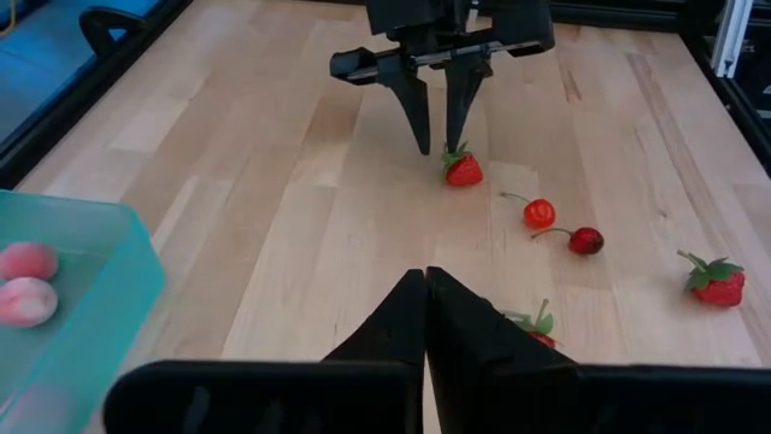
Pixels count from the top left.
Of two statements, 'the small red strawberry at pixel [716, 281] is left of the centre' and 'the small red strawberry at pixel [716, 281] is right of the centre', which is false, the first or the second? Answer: The first
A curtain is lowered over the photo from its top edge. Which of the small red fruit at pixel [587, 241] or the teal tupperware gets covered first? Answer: The small red fruit
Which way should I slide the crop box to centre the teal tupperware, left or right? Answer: Left
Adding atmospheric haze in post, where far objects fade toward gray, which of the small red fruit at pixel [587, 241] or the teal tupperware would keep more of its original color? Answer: The teal tupperware
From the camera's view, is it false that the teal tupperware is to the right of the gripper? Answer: Yes
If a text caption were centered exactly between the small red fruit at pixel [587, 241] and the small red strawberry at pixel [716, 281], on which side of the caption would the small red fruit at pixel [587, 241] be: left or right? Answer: Left
